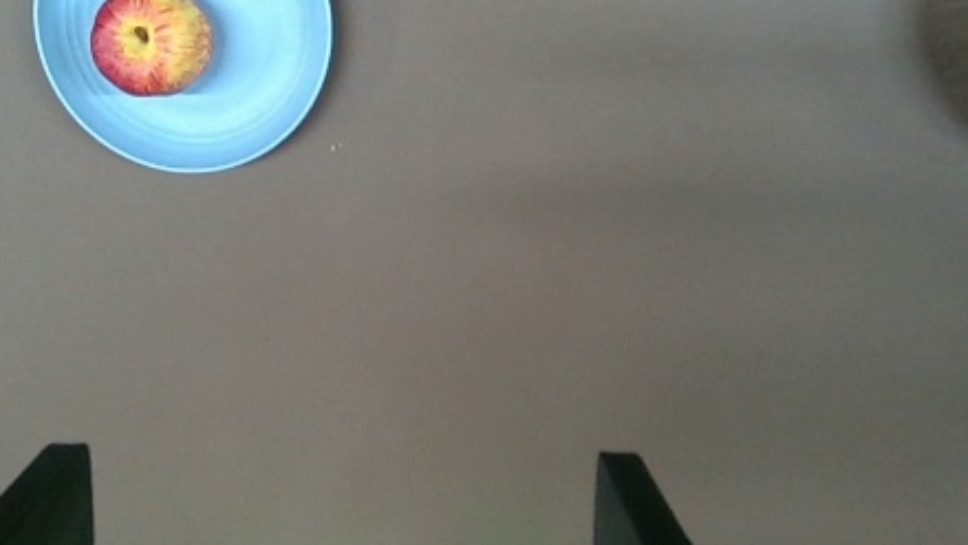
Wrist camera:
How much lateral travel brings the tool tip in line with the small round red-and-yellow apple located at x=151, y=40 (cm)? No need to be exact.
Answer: The horizontal offset in the image from the tool tip to the small round red-and-yellow apple located at x=151, y=40 is 14 cm left.
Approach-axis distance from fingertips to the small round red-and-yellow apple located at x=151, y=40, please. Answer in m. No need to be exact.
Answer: The forward offset of the small round red-and-yellow apple located at x=151, y=40 from the gripper's fingertips along the gripper's pointing direction is 0.38 m.
